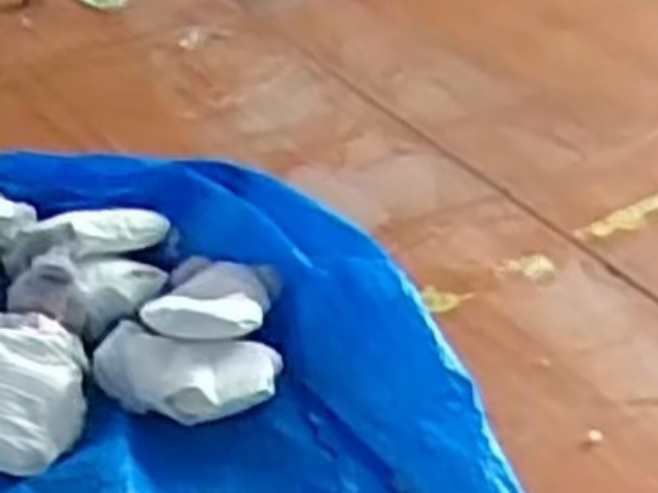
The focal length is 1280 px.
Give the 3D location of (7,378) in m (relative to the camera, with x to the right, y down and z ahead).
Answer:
(-0.298, 0.122, 1.159)

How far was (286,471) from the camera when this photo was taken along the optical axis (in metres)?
1.148

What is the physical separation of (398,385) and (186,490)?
21.7 centimetres

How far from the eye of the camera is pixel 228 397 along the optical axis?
1.191 m

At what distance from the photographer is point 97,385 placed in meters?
1.199

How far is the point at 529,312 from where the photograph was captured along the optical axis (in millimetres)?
1350

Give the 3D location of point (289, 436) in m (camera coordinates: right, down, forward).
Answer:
(-0.036, 0.177, 1.181)

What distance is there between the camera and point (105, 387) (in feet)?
3.930

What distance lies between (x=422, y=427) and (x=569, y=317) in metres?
0.298

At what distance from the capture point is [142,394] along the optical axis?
1197 mm

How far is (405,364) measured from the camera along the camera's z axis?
1.194m

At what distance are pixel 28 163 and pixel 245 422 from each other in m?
0.417

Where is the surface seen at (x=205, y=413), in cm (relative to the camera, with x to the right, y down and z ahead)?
(-11.6, 15.7, 119.1)

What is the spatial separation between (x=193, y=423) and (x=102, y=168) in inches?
13.76

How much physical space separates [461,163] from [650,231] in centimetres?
24.2

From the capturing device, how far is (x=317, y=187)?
1.589m

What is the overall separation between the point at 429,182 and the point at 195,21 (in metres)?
0.467

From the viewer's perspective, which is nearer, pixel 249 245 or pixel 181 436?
pixel 181 436

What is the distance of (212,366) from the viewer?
1213 mm
